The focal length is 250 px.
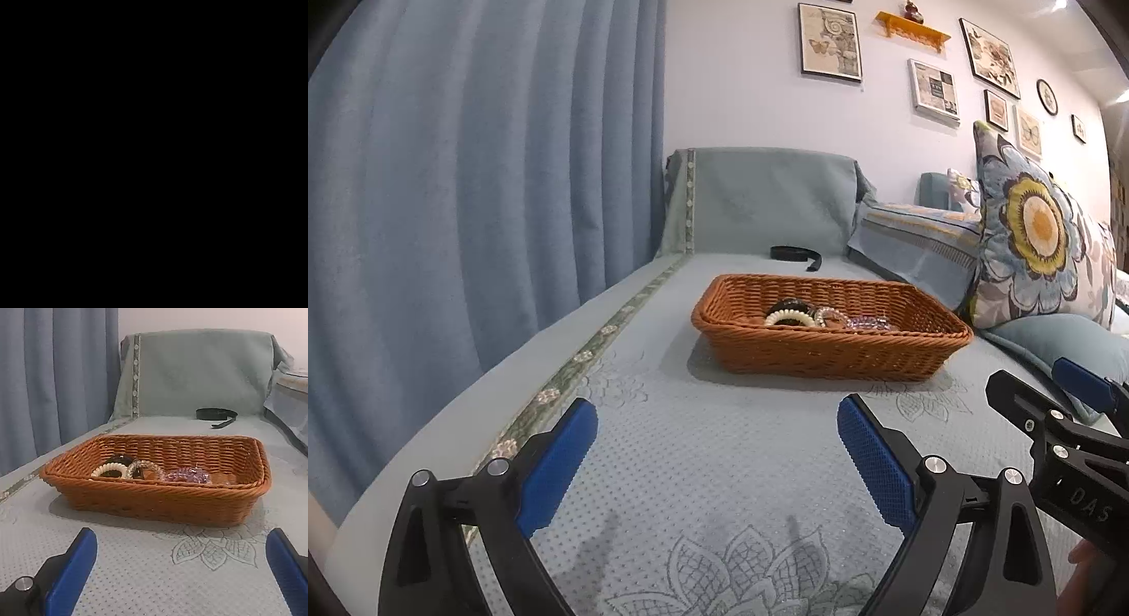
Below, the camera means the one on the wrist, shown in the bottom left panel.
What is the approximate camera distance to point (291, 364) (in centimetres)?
113.1

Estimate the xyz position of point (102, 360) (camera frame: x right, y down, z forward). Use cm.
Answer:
(-27.6, -52.8, 123.7)

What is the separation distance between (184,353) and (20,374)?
0.791m

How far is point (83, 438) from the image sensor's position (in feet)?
2.773

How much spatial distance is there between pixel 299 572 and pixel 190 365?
1209mm

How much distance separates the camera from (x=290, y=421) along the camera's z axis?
0.739 metres

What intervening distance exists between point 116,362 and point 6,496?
1151mm

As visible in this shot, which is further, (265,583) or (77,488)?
(77,488)

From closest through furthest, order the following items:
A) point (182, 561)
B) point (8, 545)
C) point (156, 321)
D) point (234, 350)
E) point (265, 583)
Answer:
point (265, 583) < point (182, 561) < point (8, 545) < point (234, 350) < point (156, 321)

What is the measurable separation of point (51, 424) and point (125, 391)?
19.95 inches

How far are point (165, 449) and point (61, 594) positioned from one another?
361mm

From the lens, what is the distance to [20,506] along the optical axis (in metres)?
0.361

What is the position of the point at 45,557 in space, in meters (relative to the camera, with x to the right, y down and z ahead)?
(-0.119, 0.101, 0.243)

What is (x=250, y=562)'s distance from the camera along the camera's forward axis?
214 mm

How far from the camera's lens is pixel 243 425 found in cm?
86.9

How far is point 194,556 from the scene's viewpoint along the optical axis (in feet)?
0.764

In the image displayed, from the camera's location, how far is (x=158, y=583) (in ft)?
0.668

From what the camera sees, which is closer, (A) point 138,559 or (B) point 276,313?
(A) point 138,559

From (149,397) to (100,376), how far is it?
278 mm

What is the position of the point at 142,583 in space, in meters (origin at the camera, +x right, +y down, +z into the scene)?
(-0.012, 0.106, 0.204)

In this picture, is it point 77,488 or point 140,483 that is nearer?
point 140,483

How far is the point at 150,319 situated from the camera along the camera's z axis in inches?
50.83

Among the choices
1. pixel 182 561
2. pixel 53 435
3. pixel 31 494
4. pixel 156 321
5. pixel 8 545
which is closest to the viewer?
pixel 182 561
